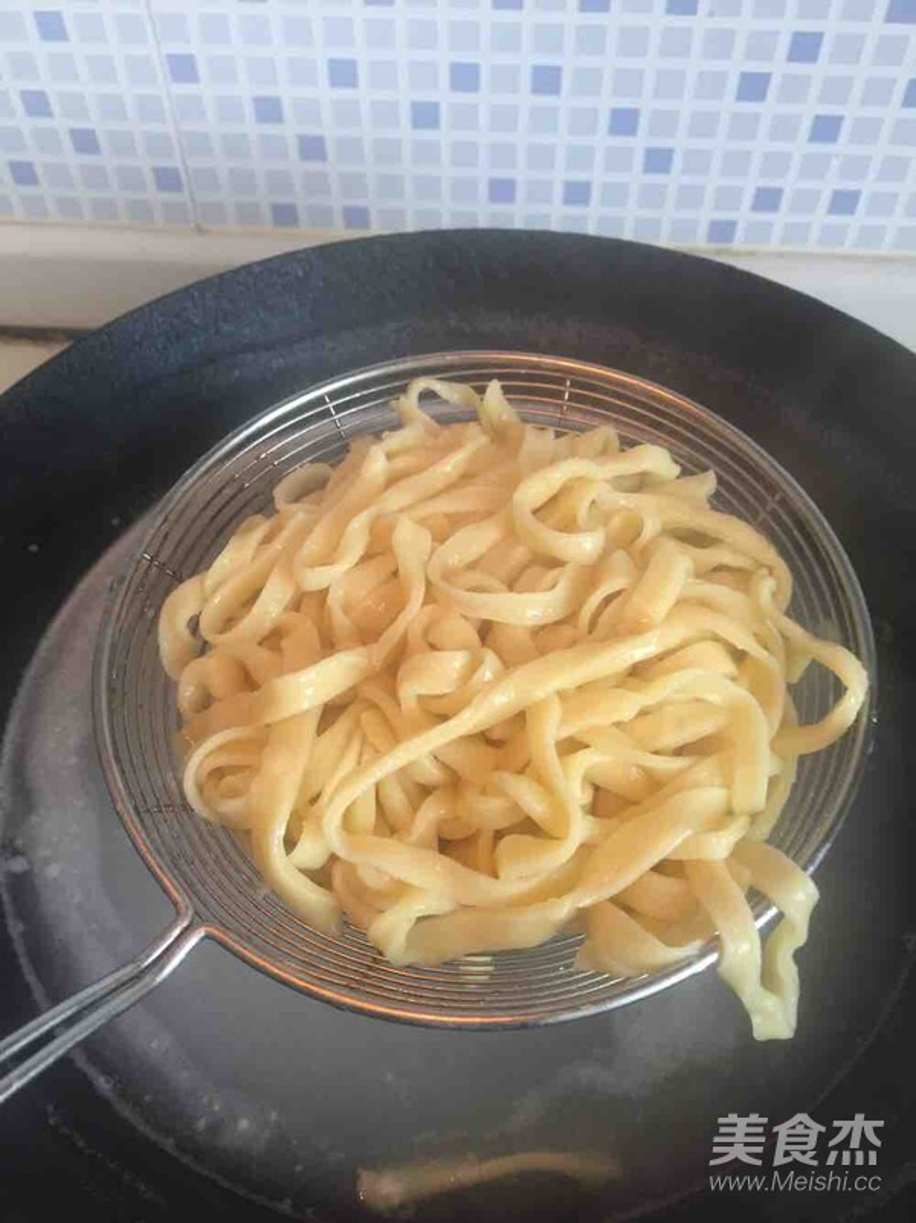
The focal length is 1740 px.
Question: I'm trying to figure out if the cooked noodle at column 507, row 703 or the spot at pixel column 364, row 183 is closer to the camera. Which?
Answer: cooked noodle at column 507, row 703

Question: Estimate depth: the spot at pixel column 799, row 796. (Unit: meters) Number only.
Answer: 0.444

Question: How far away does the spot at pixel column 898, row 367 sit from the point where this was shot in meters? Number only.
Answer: 0.486

